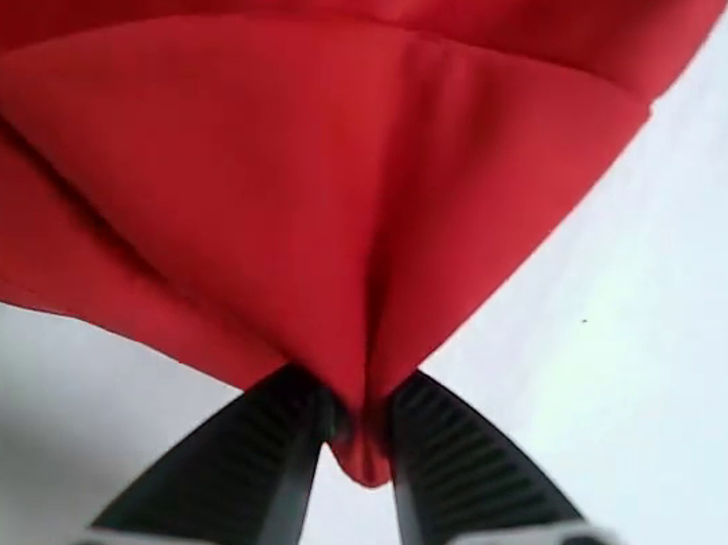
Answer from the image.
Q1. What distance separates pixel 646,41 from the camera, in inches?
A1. 5.5 in

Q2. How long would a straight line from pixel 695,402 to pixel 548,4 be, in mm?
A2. 121 mm

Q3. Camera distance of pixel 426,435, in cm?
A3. 10.4 cm

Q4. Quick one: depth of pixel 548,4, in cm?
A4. 14.4 cm

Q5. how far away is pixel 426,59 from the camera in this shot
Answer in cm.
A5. 14.5 cm

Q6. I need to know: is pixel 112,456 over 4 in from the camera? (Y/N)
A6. Y

